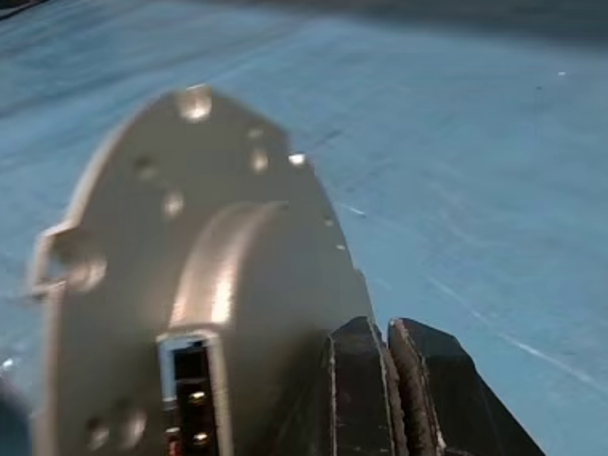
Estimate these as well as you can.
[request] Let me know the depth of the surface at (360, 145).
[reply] Close to 14.3 in.
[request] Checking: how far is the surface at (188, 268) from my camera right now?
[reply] It's roughly 3.4 in from the lens.
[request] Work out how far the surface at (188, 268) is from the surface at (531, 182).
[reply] Approximately 9.6 in.
